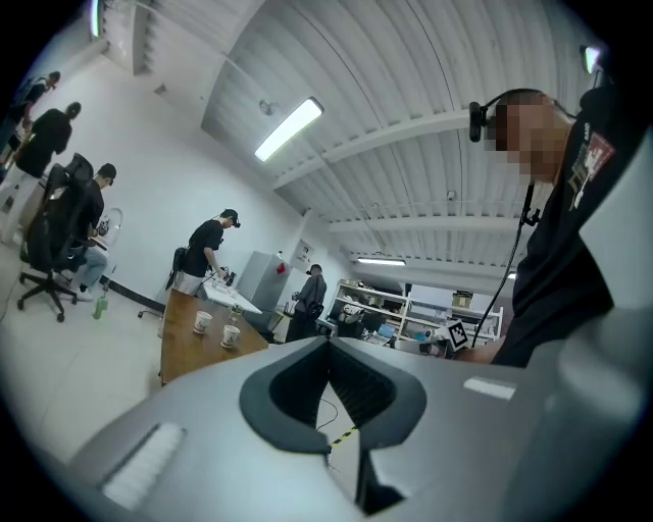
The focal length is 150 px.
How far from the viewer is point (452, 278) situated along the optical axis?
10.283 feet

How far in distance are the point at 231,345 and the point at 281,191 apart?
2.941 meters

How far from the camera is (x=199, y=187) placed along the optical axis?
5.925ft

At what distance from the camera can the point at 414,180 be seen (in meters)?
1.732

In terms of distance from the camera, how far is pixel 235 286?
2330 millimetres

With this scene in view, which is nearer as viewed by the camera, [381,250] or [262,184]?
[262,184]

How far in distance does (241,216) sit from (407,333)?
4.196m

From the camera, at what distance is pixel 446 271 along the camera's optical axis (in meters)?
3.228

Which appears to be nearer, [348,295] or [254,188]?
[254,188]

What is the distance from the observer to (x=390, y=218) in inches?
101.60

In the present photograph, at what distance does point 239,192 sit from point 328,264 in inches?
102.67

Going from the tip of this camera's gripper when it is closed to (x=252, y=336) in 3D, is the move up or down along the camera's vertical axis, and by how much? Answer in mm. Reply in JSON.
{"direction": "down", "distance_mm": 441}

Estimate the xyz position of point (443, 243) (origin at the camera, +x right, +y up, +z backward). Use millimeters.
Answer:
(2300, 325, -2574)

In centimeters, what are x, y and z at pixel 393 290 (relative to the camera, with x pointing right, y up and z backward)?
(222.9, -100.2, -477.8)

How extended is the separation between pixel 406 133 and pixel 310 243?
8.497 feet

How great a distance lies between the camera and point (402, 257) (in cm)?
374.6

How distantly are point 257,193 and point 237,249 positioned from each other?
1076 mm

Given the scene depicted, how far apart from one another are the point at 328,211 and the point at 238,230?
1.825m

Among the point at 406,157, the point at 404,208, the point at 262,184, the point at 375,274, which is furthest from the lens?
the point at 375,274

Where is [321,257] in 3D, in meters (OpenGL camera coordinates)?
(-0.087, 0.055, -3.602)

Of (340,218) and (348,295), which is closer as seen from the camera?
(340,218)

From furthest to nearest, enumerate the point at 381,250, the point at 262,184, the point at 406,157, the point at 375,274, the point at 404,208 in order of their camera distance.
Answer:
the point at 375,274, the point at 381,250, the point at 262,184, the point at 404,208, the point at 406,157

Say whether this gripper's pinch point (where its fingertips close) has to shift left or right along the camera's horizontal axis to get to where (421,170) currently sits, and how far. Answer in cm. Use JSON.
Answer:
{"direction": "right", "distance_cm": 117.4}

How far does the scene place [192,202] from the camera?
5.782 feet

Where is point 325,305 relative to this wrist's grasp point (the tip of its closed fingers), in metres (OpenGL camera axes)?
(0.002, -1.172, -3.911)

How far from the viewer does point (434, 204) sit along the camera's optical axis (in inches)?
75.96

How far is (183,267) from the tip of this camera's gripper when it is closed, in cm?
197.5
